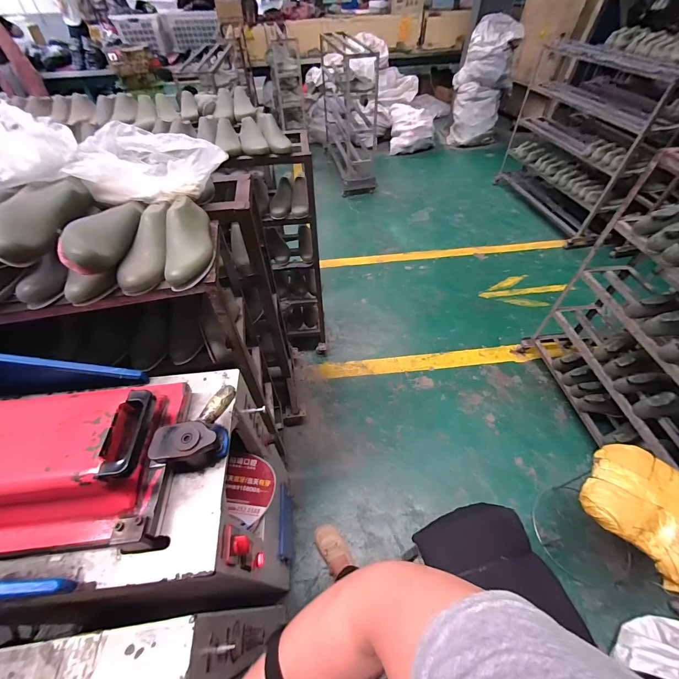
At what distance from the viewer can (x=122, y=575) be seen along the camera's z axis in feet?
1.633

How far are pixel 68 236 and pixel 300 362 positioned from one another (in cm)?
131.8

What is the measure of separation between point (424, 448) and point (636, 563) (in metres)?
0.844

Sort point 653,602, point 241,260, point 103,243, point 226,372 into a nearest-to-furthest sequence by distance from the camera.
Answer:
point 103,243, point 226,372, point 241,260, point 653,602

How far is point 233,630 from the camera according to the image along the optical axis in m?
0.599

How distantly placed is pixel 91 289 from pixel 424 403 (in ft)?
4.612

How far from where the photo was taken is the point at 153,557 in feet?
1.679

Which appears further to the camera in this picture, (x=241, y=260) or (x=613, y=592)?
(x=613, y=592)

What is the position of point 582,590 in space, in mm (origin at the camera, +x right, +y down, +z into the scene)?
(892, 921, 1149)

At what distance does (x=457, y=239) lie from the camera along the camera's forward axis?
2577mm

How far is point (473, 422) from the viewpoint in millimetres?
1534

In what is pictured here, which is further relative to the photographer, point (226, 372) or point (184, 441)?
point (226, 372)

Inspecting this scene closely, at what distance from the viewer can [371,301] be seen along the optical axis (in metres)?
2.085

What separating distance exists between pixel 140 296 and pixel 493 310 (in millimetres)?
2129

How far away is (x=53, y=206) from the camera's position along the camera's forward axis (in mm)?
618

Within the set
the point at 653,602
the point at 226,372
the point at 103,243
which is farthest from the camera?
the point at 653,602

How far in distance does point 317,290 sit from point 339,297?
0.623 metres

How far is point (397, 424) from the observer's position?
1540 millimetres

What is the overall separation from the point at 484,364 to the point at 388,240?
1474 mm

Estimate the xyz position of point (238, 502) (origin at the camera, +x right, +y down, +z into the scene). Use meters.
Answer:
(-0.276, 0.446, 0.854)

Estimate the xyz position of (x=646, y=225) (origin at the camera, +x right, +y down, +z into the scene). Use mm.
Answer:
(1136, -423, 1158)

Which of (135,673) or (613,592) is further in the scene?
(613,592)

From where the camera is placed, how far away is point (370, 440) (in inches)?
58.64
